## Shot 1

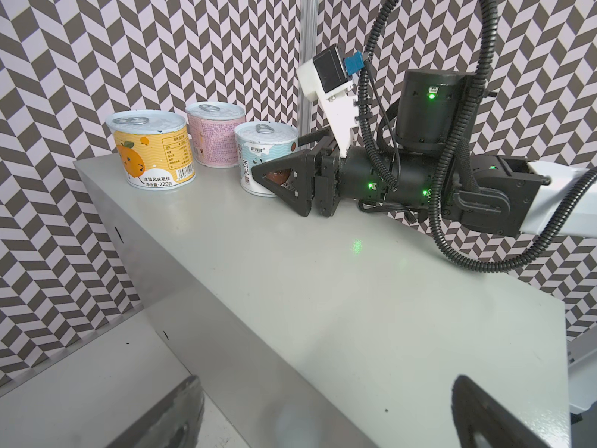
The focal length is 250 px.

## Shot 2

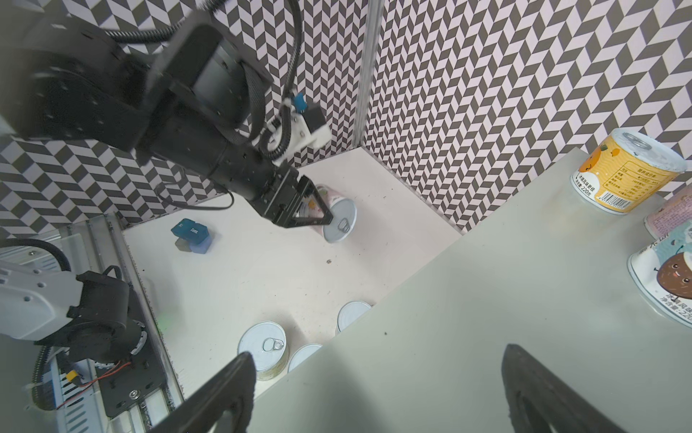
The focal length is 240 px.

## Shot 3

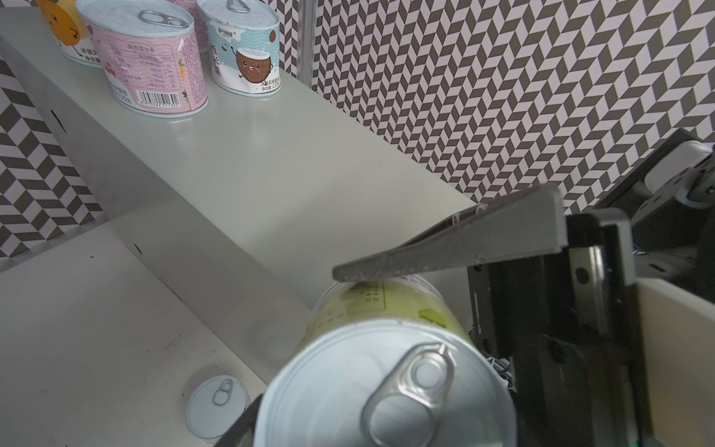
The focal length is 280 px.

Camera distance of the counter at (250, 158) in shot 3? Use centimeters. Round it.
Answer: 27 centimetres
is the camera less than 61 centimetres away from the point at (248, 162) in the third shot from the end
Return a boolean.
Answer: true
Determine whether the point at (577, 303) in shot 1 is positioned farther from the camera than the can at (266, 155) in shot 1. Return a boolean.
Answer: true
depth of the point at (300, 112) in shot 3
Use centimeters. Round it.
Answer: 34 centimetres
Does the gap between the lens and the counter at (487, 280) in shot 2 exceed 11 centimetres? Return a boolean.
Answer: true
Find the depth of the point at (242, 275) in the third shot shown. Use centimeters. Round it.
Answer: 24 centimetres
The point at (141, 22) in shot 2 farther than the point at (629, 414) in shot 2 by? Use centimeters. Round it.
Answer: 28 centimetres
